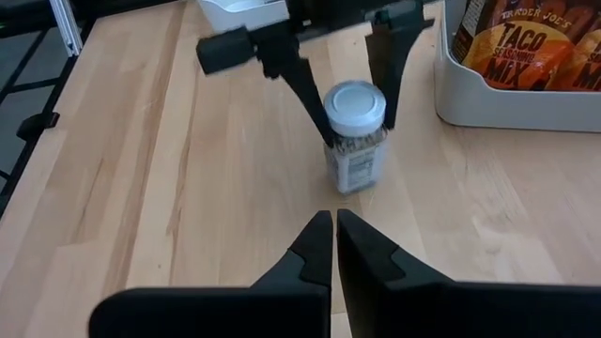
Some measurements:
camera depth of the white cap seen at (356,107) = 8.4 inches.
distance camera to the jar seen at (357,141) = 8.7 inches.
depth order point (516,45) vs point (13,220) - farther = Point (13,220).
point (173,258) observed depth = 11.6 inches.
